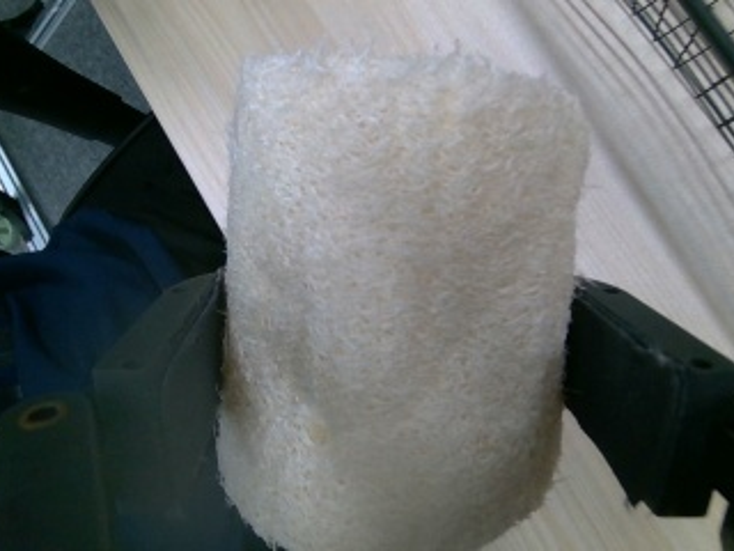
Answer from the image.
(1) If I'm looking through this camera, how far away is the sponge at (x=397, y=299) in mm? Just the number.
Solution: 70
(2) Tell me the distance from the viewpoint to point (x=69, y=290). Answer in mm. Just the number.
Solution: 354
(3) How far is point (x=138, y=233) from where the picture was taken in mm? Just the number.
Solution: 362
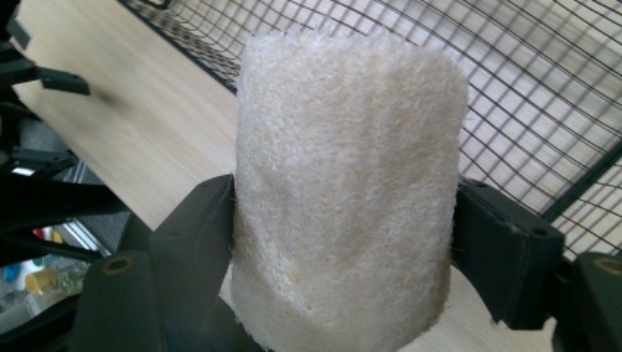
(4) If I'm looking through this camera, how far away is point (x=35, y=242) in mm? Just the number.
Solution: 1277
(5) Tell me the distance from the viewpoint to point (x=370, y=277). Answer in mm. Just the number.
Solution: 75
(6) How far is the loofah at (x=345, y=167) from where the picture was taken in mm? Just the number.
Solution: 68
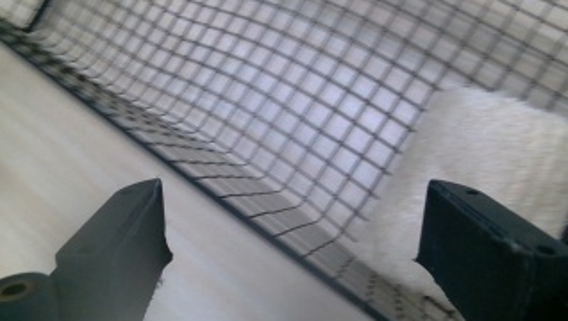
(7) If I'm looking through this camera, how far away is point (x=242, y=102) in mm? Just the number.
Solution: 236
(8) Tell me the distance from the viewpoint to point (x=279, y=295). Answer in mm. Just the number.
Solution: 211
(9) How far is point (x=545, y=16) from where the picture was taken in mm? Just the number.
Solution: 198
